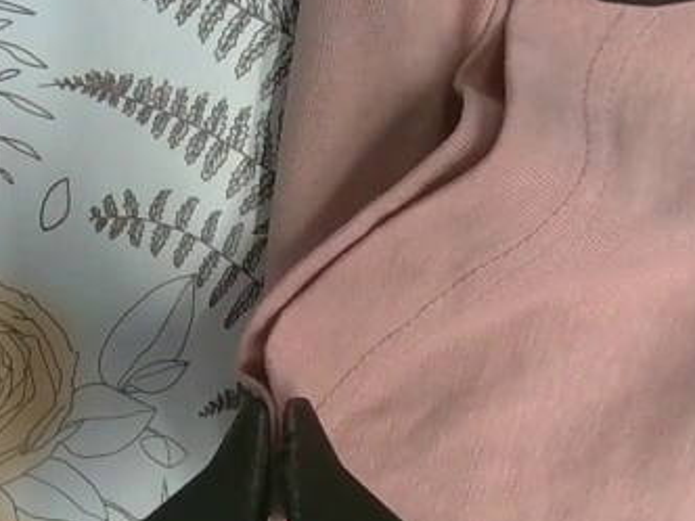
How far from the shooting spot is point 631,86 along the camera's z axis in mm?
160

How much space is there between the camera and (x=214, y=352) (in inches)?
6.15

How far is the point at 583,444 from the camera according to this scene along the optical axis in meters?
0.175

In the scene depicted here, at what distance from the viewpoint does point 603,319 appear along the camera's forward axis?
172 millimetres

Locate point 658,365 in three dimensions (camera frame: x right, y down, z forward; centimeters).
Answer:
(6.6, 2.2, 17.8)

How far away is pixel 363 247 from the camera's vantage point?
15.0cm

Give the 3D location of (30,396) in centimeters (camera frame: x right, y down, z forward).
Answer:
(-5.7, 2.4, 14.3)

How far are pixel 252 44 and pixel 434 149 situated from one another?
3.8 centimetres

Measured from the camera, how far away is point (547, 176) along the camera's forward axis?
154mm

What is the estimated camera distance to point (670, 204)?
16.5cm

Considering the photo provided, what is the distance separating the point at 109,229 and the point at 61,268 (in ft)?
0.035

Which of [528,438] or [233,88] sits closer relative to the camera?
[233,88]

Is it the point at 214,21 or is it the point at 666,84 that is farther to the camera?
the point at 666,84

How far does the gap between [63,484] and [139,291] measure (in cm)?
4.0

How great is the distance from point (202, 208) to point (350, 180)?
0.027m

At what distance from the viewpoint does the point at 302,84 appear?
142mm

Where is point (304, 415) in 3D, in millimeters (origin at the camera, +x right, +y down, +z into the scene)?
(-7, 25, 132)

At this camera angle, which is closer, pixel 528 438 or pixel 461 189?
pixel 461 189

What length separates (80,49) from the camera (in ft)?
0.431

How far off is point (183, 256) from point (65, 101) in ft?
0.111
